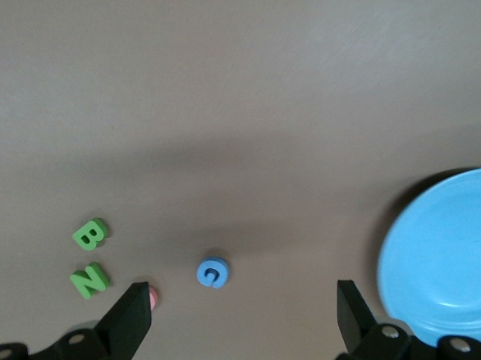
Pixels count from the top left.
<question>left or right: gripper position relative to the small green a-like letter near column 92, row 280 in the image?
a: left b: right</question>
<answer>b: right</answer>
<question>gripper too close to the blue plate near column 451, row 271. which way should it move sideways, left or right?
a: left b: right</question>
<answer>a: left</answer>
